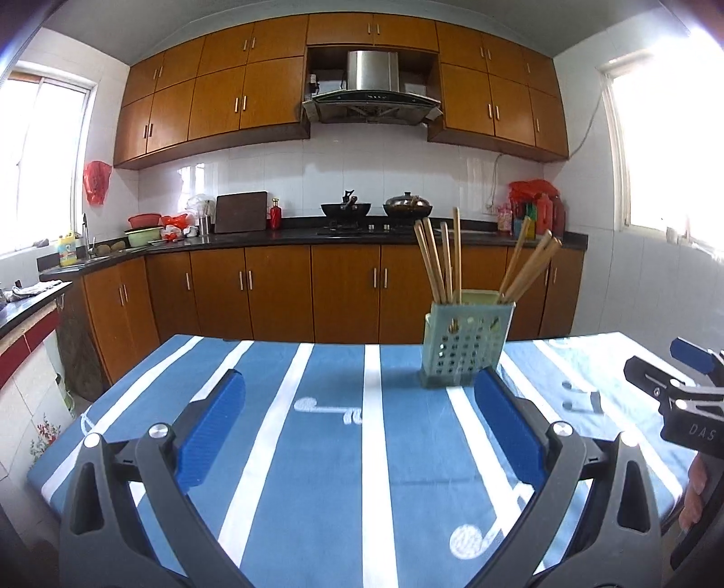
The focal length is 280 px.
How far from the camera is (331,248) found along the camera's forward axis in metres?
1.48

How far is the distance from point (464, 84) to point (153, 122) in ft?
7.43

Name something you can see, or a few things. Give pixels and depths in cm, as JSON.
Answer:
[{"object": "blue striped tablecloth", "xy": [326, 452], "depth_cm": 28.8}, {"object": "pale green perforated utensil holder", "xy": [466, 346], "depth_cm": 39.8}]

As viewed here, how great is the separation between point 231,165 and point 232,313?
3.868 ft

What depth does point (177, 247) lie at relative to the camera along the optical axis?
1419 mm

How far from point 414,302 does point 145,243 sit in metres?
2.01

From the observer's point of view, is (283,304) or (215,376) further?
(283,304)

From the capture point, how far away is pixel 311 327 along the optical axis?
160.7cm

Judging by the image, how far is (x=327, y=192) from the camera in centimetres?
193.3

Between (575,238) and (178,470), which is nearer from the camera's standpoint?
(178,470)

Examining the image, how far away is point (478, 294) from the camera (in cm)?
42.9

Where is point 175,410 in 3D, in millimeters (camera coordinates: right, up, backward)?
(-276, -171, -321)

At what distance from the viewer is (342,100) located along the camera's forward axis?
1.37m

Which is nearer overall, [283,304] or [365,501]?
[365,501]

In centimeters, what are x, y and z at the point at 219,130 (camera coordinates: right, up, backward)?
(-92.9, 108.4, -141.1)

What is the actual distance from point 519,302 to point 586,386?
1.42 meters

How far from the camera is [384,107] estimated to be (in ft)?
4.89

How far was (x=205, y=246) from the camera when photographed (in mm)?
1428
